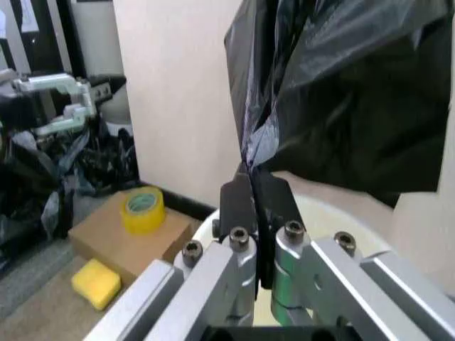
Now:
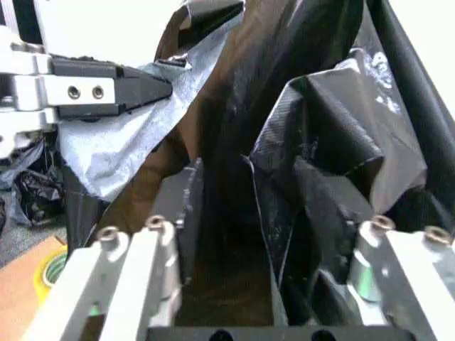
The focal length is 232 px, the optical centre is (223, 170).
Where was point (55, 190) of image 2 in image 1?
[109, 162]
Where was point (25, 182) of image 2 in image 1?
[85, 158]
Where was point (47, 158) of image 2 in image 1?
[94, 142]
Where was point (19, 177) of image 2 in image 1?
[79, 156]
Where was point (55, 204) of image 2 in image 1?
[110, 173]
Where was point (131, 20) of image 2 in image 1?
out of view
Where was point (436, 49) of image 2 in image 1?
out of view
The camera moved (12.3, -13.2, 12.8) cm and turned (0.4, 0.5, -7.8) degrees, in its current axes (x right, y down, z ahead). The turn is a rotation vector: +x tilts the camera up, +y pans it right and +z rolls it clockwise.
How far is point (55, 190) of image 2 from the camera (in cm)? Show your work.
Match in image 1: (109, 162)
Lens distortion: small, but non-square pixels can throw off triangulation
Depth by eye ≈ 80.1 cm
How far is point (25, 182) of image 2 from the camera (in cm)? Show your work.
Match in image 1: (85, 158)
Lens distortion: small
With the camera's turn undone = (85, 158) rotated by (-0.4, -0.5, 7.8) degrees = (85, 141)
Shift in x = 85 - 25 = 60 px
Pixels from centre = 85 - 223 = -138 px
Depth = (focal length × move right - pixels from centre × move ahead) / shift = (232 × 12.3 - (-138) × 12.8) / 60 = (2853.6 - (-1766.4)) / 60 = 4620 / 60 = 77.0 cm
